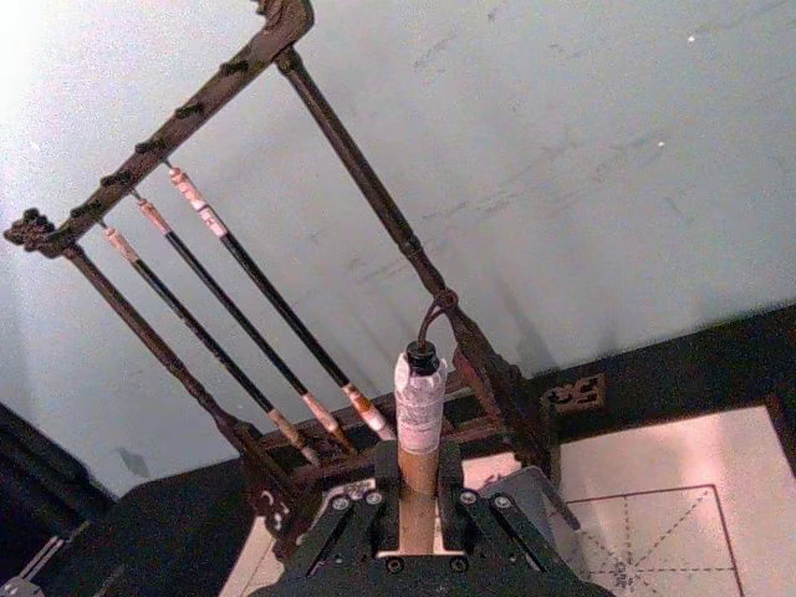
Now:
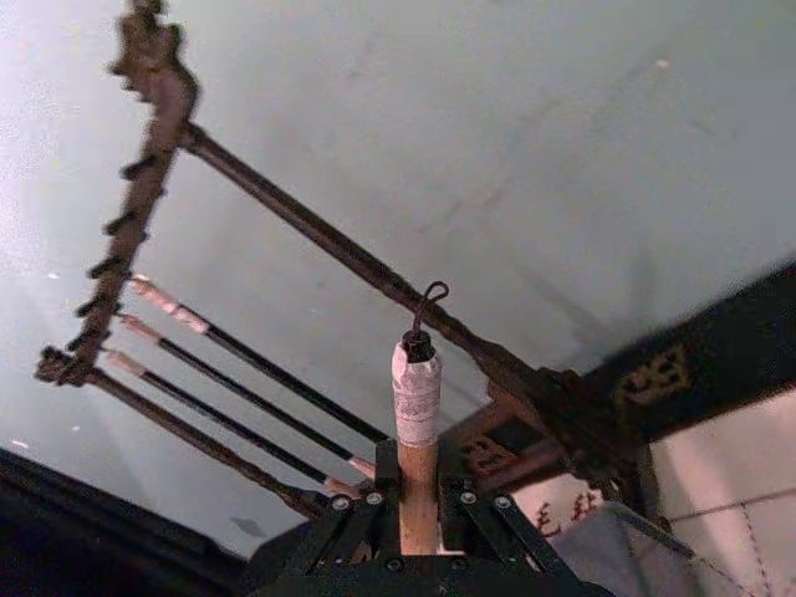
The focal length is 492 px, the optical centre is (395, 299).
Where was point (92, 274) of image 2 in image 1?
[137, 149]
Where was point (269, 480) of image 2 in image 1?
[209, 402]
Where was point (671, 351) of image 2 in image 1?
[593, 377]
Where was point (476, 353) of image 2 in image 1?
[457, 323]
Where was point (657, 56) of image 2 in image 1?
[659, 136]
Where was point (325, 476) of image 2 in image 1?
[271, 407]
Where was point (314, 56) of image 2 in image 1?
[391, 34]
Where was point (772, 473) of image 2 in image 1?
[652, 476]
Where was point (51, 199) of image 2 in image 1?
[70, 70]
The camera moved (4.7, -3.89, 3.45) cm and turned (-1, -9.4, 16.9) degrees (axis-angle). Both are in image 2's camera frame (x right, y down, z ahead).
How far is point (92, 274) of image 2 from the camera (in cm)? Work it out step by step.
Same point in image 1: (137, 149)
Lens distortion: small
Without the rotation = (137, 149) rotated by (1, 9.4, -16.9) degrees = (200, 216)
Parallax in x = 200 − 92 = 108 px
Pixels from centre = 200 − 395 = -195 px
Depth = (focal length × move right − pixels from centre × move ahead) / parallax = (492 × 4.7 − (-195) × 3.45) / 108 = (2312.4 − (-672.75)) / 108 = 2985.15 / 108 = 27.6 cm
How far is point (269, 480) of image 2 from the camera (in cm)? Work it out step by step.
Same point in image 1: (209, 402)
Lens distortion: small
Without the rotation = (209, 402) rotated by (1, 9.4, -16.9) degrees = (330, 425)
Parallax in x = 330 − 269 = 61 px
Pixels from centre = 330 − 395 = -65 px
Depth = (focal length × move right − pixels from centre × move ahead) / parallax = (492 × 4.7 − (-65) × 3.45) / 61 = (2312.4 − (-224.25)) / 61 = 2536.65 / 61 = 41.6 cm
